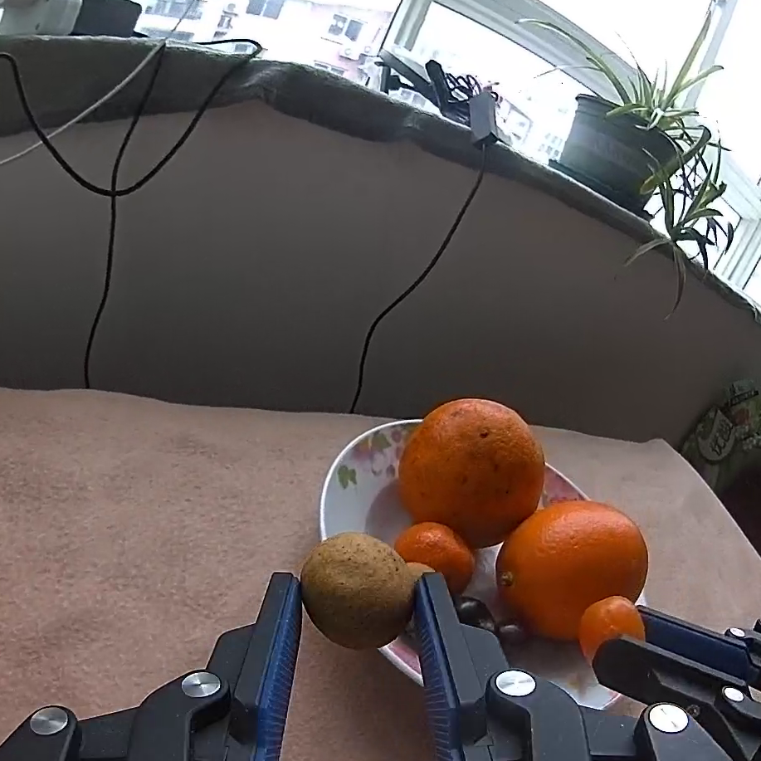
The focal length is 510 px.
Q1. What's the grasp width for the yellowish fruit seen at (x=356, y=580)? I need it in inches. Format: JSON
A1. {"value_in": 1.1}

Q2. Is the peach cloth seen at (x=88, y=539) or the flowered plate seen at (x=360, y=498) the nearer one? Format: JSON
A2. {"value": "peach cloth"}

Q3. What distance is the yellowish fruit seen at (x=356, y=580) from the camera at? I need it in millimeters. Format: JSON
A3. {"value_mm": 111}

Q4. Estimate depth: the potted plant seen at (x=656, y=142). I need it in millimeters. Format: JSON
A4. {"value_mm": 377}

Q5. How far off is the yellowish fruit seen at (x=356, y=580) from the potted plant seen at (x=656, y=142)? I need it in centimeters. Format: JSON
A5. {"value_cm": 52.9}

